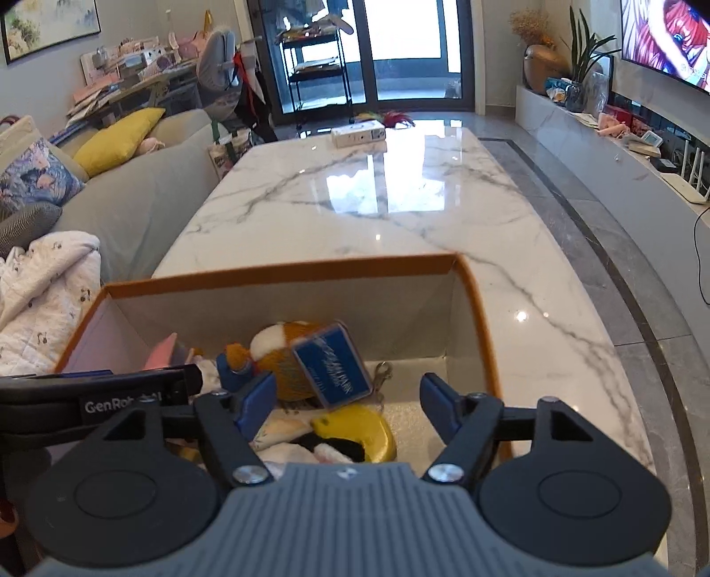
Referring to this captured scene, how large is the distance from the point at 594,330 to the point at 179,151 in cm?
135.7

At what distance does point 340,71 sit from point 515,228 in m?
2.169

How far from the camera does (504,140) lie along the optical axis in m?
1.725

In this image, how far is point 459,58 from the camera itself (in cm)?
207.6

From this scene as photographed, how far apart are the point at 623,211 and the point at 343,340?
4.669 feet

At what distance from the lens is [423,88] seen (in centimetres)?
234.9

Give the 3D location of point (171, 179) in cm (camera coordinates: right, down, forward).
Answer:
(-62.9, -42.9, 100.6)

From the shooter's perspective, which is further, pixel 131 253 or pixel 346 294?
pixel 131 253

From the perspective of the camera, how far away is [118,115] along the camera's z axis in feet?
4.416

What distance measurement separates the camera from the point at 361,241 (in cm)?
42.0

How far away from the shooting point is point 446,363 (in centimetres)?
26.7

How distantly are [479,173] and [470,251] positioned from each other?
0.793 feet

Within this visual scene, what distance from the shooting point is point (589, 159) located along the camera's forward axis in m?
1.172

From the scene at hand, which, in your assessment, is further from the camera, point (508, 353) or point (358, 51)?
point (358, 51)

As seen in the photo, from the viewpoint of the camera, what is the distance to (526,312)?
0.992 ft

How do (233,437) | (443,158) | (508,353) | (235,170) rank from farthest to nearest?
1. (235,170)
2. (443,158)
3. (508,353)
4. (233,437)

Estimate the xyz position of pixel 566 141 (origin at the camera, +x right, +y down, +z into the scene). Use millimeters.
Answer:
(1172, -856, 1365)

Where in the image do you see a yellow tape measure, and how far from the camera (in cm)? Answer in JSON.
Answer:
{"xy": [360, 431], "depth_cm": 20.5}
